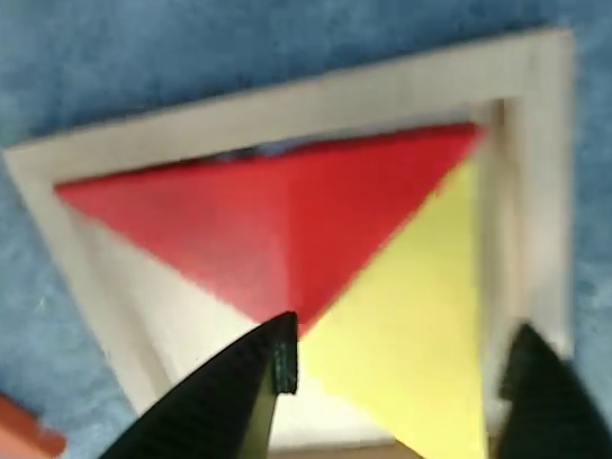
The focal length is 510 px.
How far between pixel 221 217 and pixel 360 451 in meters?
0.09

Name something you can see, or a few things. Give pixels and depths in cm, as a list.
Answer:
- red triangle (290, 217): 11.4 cm
- yellow triangle (428, 302): 11.9 cm
- square wooden tray (303, 105): 10.3 cm

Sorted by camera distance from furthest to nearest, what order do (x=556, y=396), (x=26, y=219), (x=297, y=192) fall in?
(x=26, y=219)
(x=297, y=192)
(x=556, y=396)

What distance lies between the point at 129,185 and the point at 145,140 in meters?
0.01

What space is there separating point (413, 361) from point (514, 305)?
2.9 cm

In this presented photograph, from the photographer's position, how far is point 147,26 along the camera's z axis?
109 mm

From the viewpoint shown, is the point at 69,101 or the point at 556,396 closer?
the point at 556,396

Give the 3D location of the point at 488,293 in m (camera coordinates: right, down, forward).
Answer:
(0.045, 0.016, 0.122)

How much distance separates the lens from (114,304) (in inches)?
5.43

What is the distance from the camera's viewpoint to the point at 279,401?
0.15 m

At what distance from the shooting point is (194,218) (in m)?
0.12

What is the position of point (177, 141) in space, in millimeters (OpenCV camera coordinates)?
(-27, -19, 111)

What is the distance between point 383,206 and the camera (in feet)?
0.36

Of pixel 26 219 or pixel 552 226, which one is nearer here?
pixel 552 226

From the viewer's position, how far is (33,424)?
0.562 ft

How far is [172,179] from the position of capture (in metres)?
0.11

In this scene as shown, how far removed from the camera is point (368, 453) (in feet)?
0.51
